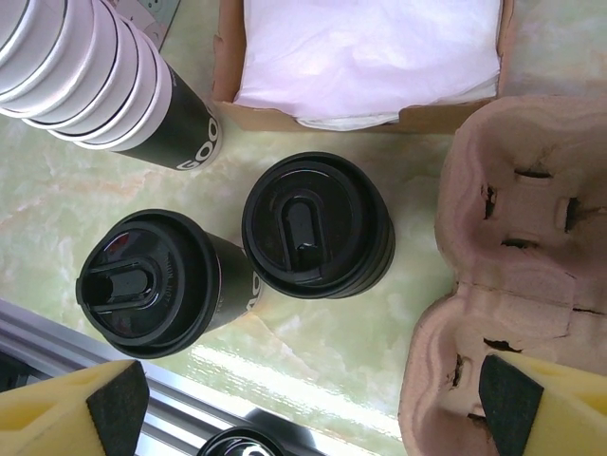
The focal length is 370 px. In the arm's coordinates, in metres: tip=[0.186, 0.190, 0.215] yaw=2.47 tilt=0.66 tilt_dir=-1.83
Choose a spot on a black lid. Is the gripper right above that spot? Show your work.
Black lid: pixel (313, 211)
Going straight down, the gripper lands at: (391, 315)
Error right in the image: about -0.030 m
Error up in the image: about 0.065 m
Image right, in the arm's axes = (cos(yaw), sin(yaw)) = (cos(2.47), sin(2.47)) = (-0.783, 0.622)
Image up, in the arm's axes = (-sin(yaw), cos(yaw)) = (-0.622, -0.783)
Move = error right * image right + error up * image up = -0.030 * (-0.783, 0.622) + 0.065 * (-0.622, -0.783) = (-0.017, -0.070) m
Goal = tip + move = (0.186, 0.190) + (-0.017, -0.070) = (0.169, 0.120) m
Length of the move = sqrt((-0.017)^2 + (-0.070)^2) = 0.072 m
Lined up (within 0.02 m)? 0.072 >= 0.02, so no
